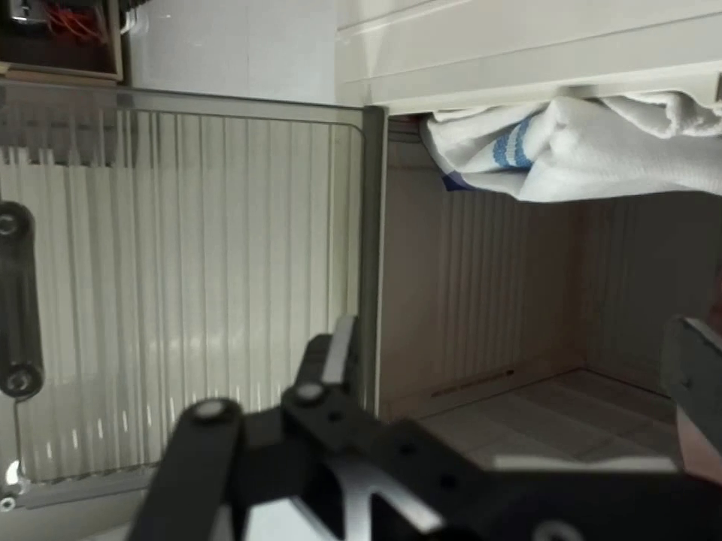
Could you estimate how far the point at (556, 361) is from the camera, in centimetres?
50.2

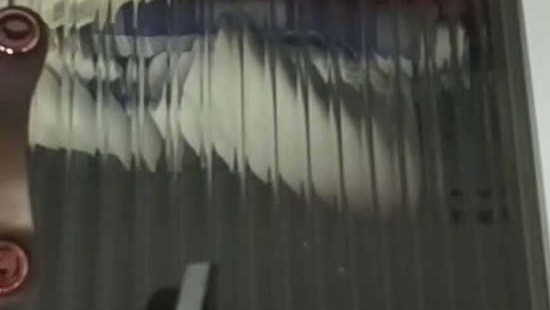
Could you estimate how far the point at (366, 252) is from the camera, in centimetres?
32.1

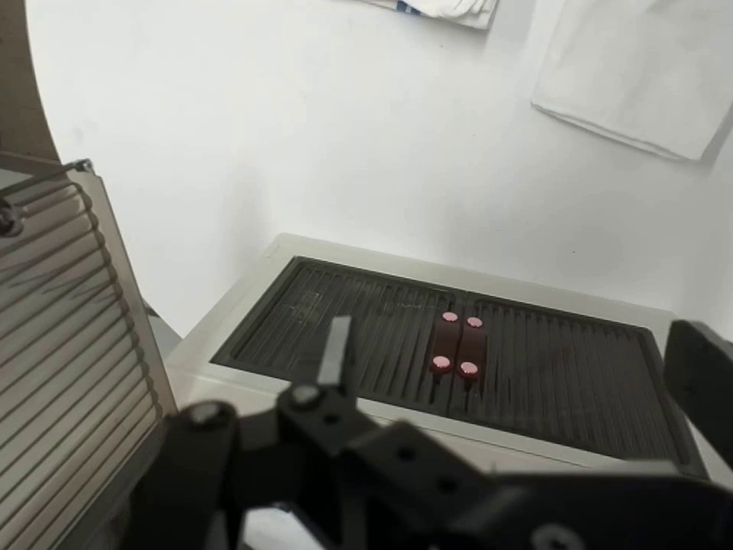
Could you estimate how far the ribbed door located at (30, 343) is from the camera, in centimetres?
29.8

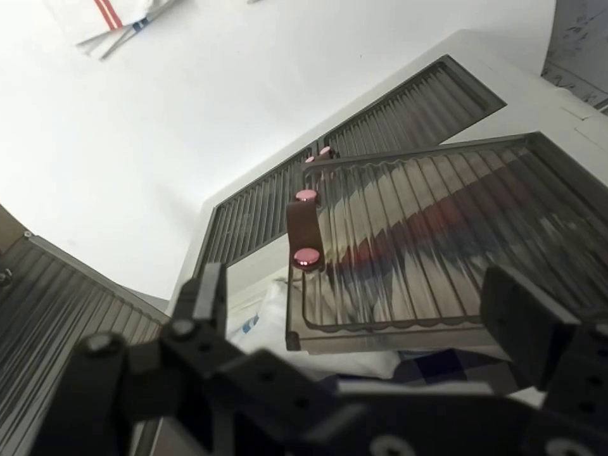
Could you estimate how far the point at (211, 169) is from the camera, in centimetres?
74.2

